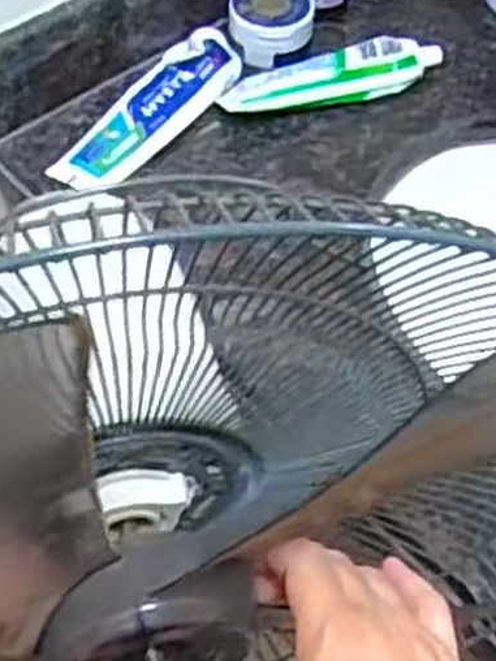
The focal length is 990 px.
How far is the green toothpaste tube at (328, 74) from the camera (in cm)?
77.0
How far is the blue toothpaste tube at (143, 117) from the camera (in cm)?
74.2
